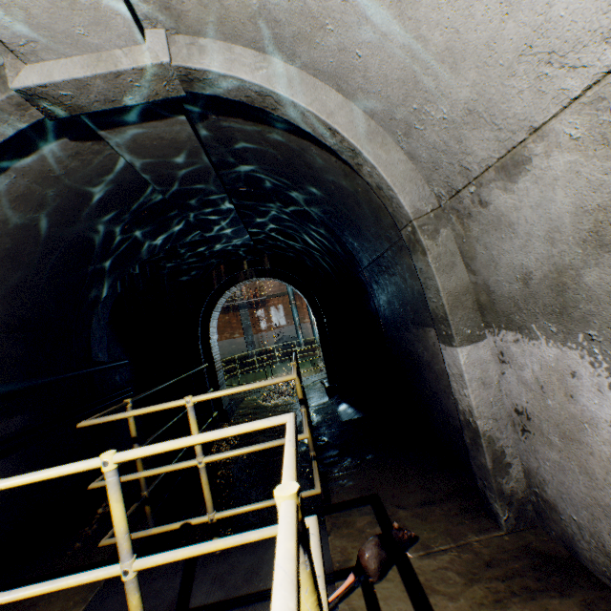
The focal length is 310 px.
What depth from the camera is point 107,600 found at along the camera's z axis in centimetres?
223

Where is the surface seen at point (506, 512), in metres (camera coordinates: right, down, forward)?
(1.35, 1.39, 2.05)

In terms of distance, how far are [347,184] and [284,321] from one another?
2118 centimetres

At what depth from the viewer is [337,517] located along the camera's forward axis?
8.36 feet

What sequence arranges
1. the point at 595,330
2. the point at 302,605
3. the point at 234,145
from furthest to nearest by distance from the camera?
the point at 234,145 > the point at 595,330 > the point at 302,605

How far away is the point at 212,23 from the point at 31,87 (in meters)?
1.31

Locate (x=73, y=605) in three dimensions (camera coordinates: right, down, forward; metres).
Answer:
(-1.69, 2.18, 2.22)

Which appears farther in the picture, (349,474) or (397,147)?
(349,474)

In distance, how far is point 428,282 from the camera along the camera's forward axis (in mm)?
2254

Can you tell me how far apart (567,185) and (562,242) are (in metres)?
0.24

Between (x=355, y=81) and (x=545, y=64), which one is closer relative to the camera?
(x=545, y=64)

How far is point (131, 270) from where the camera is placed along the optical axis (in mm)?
6531

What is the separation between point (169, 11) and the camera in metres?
1.99

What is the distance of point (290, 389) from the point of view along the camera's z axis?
2073 cm

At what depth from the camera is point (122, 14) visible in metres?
1.89

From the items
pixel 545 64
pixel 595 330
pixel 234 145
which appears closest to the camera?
pixel 545 64

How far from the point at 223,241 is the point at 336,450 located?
16.0 ft

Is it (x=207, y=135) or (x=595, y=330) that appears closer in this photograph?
(x=595, y=330)

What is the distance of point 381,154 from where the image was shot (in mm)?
2152

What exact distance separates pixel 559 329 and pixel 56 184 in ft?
14.5

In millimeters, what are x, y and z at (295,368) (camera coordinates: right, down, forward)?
(-98, 613, 2996)

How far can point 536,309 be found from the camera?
1.62 meters

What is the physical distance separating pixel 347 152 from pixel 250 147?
5.35 feet
